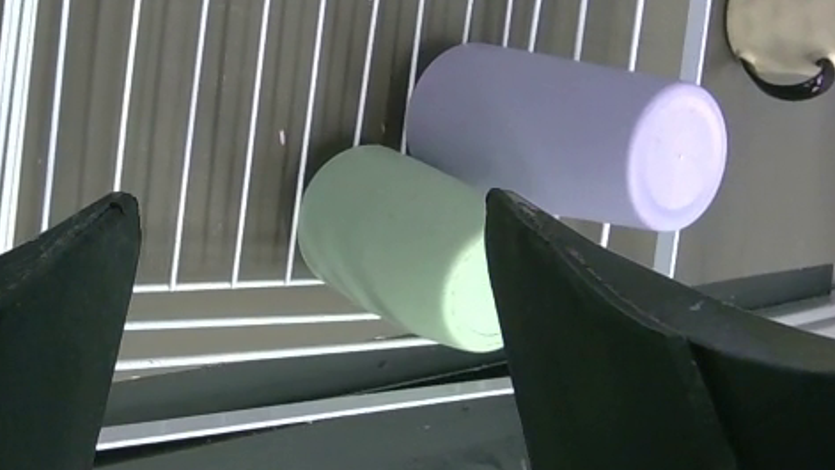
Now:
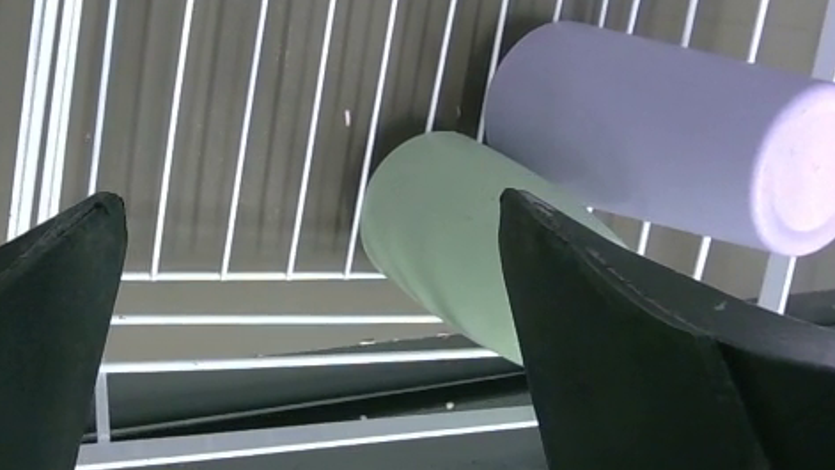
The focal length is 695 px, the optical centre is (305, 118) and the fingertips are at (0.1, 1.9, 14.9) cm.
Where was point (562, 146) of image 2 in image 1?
[476, 152]
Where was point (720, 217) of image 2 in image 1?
[608, 201]
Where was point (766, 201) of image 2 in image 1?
[641, 185]
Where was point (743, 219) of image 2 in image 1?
[625, 202]
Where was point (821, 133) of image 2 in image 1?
[680, 125]
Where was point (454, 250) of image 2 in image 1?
[387, 253]
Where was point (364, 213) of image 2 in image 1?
[301, 224]
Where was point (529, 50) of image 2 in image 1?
[442, 69]
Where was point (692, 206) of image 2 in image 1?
[584, 193]
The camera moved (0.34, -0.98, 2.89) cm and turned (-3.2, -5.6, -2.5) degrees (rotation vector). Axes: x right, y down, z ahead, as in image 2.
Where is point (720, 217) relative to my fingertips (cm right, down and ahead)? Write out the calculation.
In image 1: (608, 201)
Lens distortion: small
With the camera's turn undone = (608, 201) rotated by (3.2, 5.6, 2.5) degrees = (687, 180)
Disparity in y = 180 - 217 = -37 px
Pixels from centre = 180 - 118 = 62 px
Depth = (focal length × move down - pixels from centre × move ahead) / disparity = (695 × (-0.98) - 62 × 2.89) / (-37) = (-681.1 - 179.18) / (-37) = -860.28 / (-37) = 23.3 cm
Right of the camera = (x - centre x) × depth / focal length = (720 - 305) × 23.3 / 695 = 13.9 cm
Down from the camera = (y - centre y) × depth / focal length = (217 - 118) × 23.3 / 695 = 3.3 cm
From the fingertips = (right, down, depth) - fingertips = (13.9, 3.3, 23.3) - (0.1, 1.9, 14.9) = (13.8, 1.4, 8.4) cm
Would the fingertips close on that exact spot? no
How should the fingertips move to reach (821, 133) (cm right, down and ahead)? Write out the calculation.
In image 1: (680, 125)
Lens distortion: small
With the camera's turn undone = (680, 125) rotated by (3.2, 5.6, 2.5) degrees = (773, 104)
Disparity in x = 773 - 821 = -48 px
Pixels from centre = 773 - 305 = 468 px
Depth = (focal length × move right - pixels from centre × move ahead) / disparity = (695 × 0.34 - 468 × 2.89) / (-48) = (236.3 - 1352.52) / (-48) = -1116.22 / (-48) = 23.3 cm
Right of the camera ≈ 17.6 cm
Down from the camera ≈ 0.5 cm
From the fingertips = (right, down, depth) - fingertips = (17.6, 0.5, 23.3) - (0.1, 1.9, 14.9) = (17.5, -1.4, 8.4) cm
Would the fingertips close on that exact spot? no
